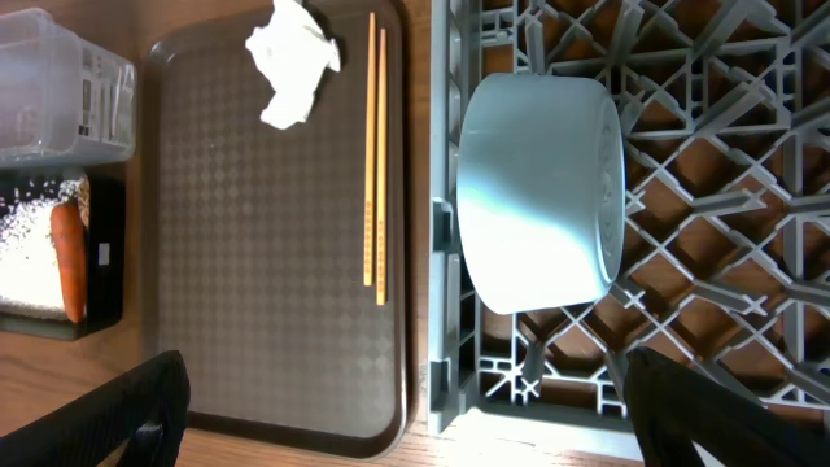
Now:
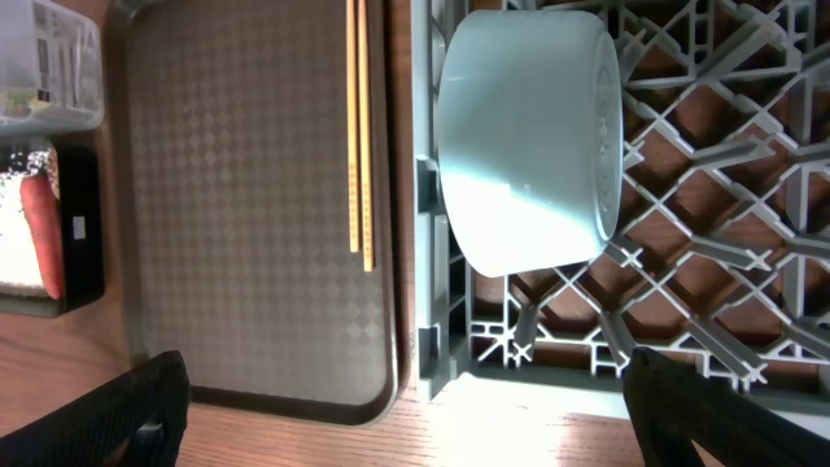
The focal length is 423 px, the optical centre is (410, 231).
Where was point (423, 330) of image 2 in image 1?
[434, 363]
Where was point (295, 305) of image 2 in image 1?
[307, 336]
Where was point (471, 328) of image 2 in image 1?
[479, 364]
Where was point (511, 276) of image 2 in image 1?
[519, 314]
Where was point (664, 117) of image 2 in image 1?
[664, 167]
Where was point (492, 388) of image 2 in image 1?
[499, 424]
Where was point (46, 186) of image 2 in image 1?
[75, 213]
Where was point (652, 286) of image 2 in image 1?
[656, 327]
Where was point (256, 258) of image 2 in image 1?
[272, 289]
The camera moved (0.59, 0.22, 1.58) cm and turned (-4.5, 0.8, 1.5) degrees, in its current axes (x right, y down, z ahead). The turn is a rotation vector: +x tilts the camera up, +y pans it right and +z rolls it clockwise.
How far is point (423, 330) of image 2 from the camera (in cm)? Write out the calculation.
In image 1: (434, 363)
Lens distortion: small
With the camera's turn undone = (434, 363) rotated by (4.5, -0.8, -1.5) degrees = (431, 327)
Shift in x = 431 − 423 = 8 px, too small to triangulate
Estimated depth ≈ 24.5 cm
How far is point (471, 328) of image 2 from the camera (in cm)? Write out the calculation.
In image 1: (479, 364)
Lens distortion: small
With the camera's turn undone = (479, 364) rotated by (4.5, -0.8, -1.5) degrees = (475, 326)
Shift in x = 475 − 471 = 4 px, too small to triangulate
Estimated depth ≈ 31.7 cm
